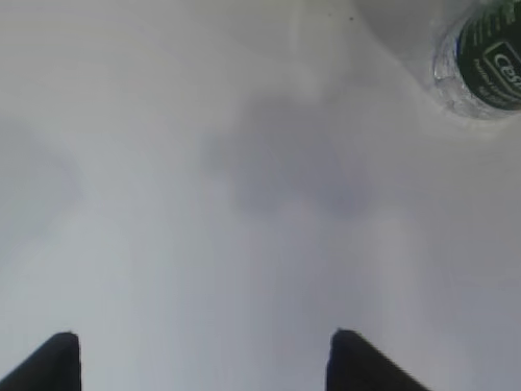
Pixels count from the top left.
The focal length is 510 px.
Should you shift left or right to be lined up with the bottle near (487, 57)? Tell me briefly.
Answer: Easy: right.
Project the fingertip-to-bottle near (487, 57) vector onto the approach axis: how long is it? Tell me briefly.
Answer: 0.162 m along the approach axis.
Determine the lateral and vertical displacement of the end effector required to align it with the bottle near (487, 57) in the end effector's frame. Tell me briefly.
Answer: Move 0.137 m to the right and 0.062 m up.
